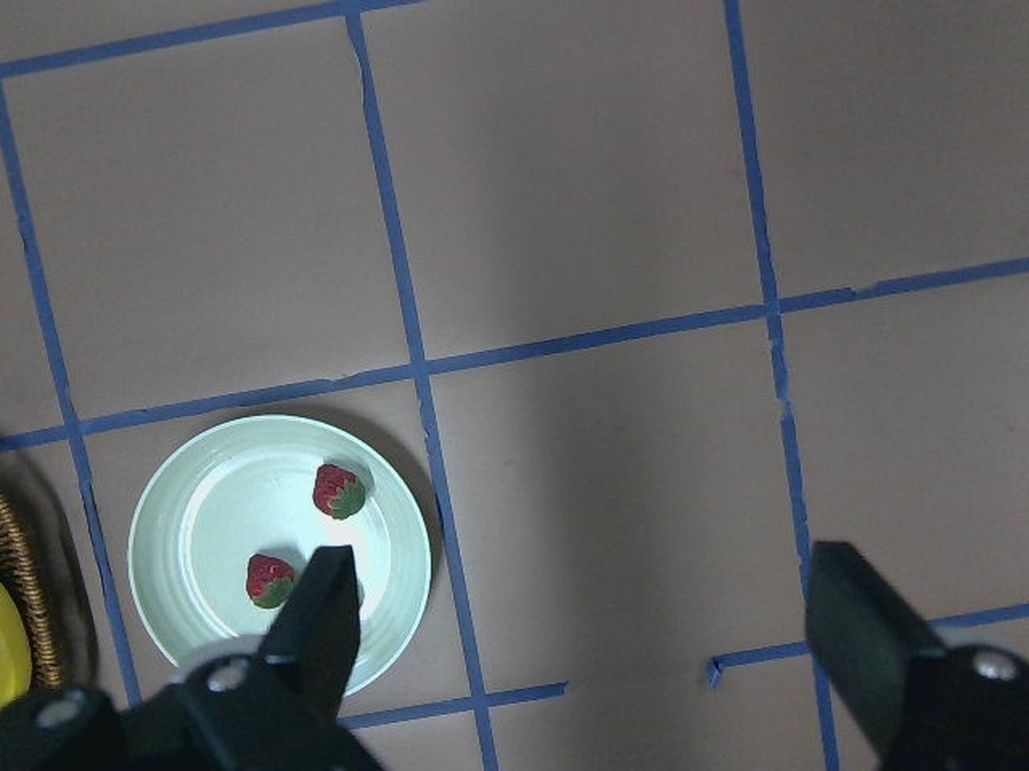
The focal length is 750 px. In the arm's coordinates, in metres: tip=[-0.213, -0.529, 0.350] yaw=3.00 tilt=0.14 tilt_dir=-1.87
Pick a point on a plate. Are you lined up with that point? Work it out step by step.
Plate: pixel (230, 497)
Spot straight below the gripper: (545, 406)
Offset right in the picture ~ -0.213 m
Offset up in the picture ~ -0.059 m
Picture right, in the arm's axes = (cos(yaw), sin(yaw)) = (cos(3.00), sin(3.00)) = (-0.990, 0.141)
Picture up, in the arm's axes = (-sin(yaw), cos(yaw)) = (-0.141, -0.990)
Move = offset right * picture right + offset up * picture up = -0.213 * (-0.990, 0.141) + (-0.059) * (-0.141, -0.990) = (0.219, 0.028) m
New position = tip + move = (-0.213, -0.529) + (0.219, 0.028) = (0.006, -0.501) m
Length of the move = sqrt(0.219**2 + 0.028**2) = 0.221 m
Lined up (within 0.02 m)? 0.221 >= 0.02, so no
